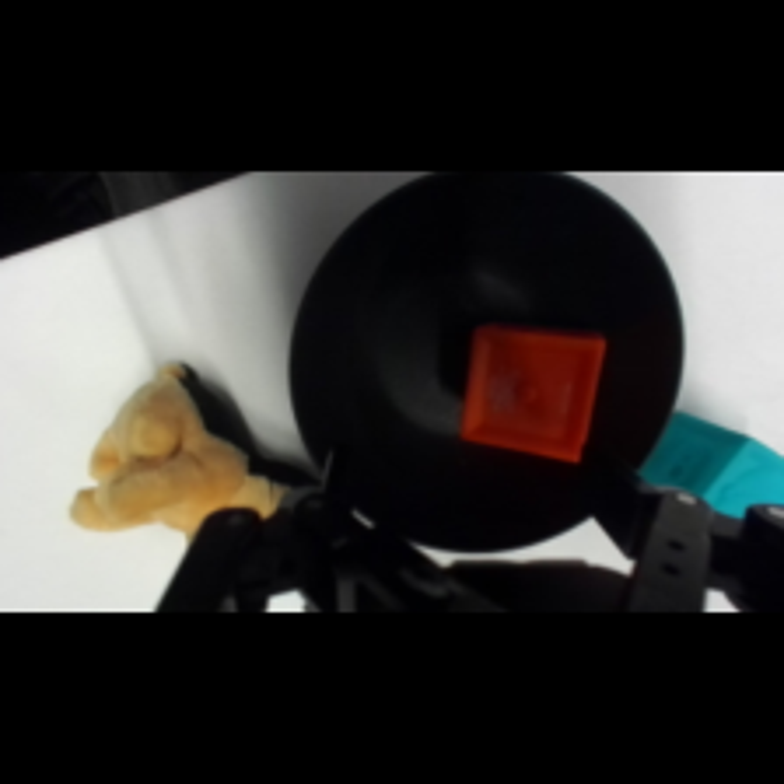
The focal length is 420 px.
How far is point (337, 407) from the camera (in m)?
0.224
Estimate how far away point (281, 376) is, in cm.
24.6
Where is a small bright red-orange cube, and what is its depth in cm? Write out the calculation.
Position in the image: (533, 393)
Edge pixels: (471, 384), (593, 400)
Size in pixels = √((593 − 471)² + (400 − 384)²) = 123 px
Real size ≈ 5.5 cm
Depth = focal length × real size ÷ size in pixels = 420 × 5.5 ÷ 123 = 18.8 cm
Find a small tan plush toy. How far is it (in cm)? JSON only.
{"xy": [159, 460], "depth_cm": 19.0}
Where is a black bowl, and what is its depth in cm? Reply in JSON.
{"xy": [386, 323], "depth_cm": 23.6}
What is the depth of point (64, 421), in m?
0.248
